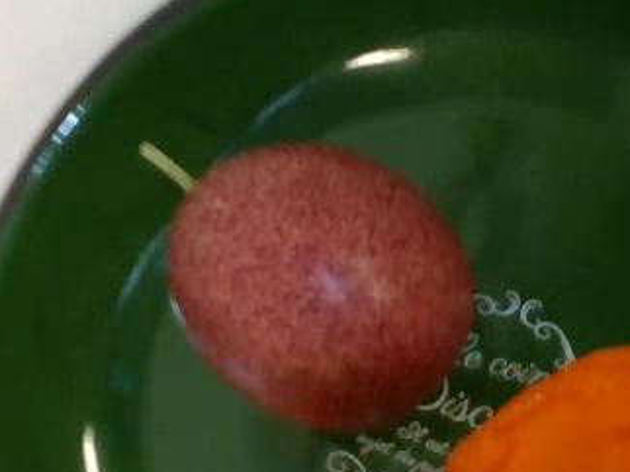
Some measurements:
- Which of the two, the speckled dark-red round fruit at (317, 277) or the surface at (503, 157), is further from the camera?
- The surface at (503, 157).
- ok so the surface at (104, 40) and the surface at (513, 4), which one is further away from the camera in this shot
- The surface at (104, 40).
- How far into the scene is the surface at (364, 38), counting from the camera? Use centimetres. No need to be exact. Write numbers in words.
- Twenty-nine centimetres.
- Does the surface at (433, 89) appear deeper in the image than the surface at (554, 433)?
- Yes.
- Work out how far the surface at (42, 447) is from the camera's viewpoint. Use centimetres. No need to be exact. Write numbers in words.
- Twenty-eight centimetres.
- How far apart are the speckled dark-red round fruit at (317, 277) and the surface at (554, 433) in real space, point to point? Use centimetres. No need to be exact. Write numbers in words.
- Seven centimetres.
